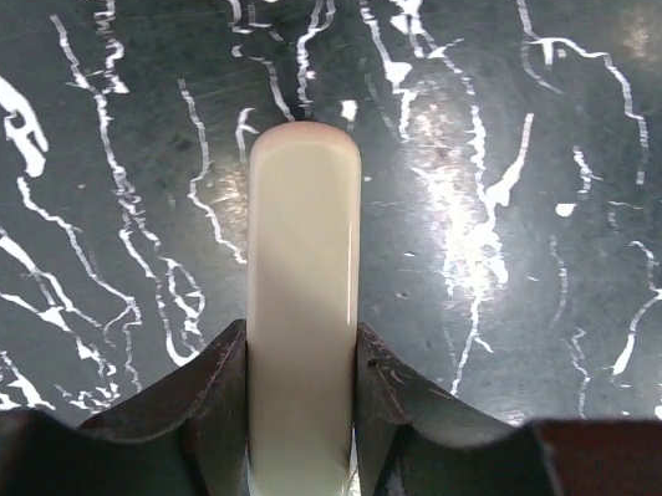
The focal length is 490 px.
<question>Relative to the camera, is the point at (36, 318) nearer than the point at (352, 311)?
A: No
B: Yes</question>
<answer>A</answer>
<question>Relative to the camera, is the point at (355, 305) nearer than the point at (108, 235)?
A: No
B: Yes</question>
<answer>B</answer>
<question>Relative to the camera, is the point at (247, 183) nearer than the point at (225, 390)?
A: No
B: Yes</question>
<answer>A</answer>
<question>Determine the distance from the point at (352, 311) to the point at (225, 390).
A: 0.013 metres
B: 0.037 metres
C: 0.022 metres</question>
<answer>B</answer>
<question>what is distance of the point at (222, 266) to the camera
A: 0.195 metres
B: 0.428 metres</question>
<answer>A</answer>
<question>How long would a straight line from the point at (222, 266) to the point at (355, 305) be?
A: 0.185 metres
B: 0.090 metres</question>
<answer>B</answer>
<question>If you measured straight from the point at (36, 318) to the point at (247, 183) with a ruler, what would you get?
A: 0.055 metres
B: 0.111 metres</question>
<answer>B</answer>
